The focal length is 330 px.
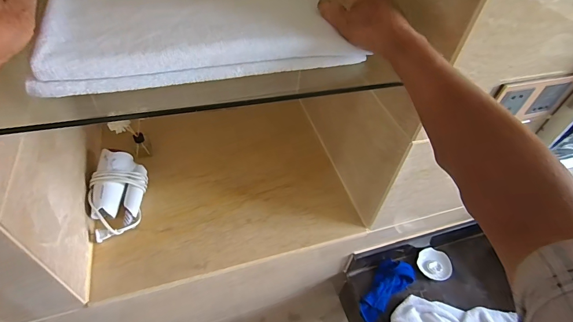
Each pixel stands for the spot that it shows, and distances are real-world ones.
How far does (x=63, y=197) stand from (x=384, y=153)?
0.623 m

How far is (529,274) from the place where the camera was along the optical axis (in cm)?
27.2

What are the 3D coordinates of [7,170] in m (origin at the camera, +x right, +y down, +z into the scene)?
(-0.373, 0.013, 0.443)

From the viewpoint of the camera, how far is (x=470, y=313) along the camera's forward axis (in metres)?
0.839

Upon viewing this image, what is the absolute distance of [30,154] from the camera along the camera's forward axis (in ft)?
1.706

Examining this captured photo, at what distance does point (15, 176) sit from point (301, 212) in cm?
53.3

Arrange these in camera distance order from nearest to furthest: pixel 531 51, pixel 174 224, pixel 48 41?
pixel 48 41
pixel 531 51
pixel 174 224

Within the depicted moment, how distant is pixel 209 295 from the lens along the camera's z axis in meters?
1.502

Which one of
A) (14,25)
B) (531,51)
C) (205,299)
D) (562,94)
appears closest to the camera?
(14,25)

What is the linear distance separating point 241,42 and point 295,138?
600mm

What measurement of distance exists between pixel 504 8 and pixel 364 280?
747 mm

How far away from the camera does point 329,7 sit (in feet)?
1.525

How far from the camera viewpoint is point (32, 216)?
19.35 inches

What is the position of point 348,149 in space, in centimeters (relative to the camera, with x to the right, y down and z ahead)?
(15.5, -2.9, 80.9)

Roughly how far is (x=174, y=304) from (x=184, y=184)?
90.0 centimetres

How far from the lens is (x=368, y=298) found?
0.875 metres

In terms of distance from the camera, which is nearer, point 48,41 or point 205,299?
point 48,41

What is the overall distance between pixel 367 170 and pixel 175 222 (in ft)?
1.492

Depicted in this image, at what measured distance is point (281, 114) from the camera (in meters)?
1.009

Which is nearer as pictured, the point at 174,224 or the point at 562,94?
the point at 562,94

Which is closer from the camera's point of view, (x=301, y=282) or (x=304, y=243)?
(x=304, y=243)

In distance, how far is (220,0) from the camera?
1.524 feet

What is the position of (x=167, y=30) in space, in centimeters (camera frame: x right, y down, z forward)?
(-14.7, -16.1, 40.8)
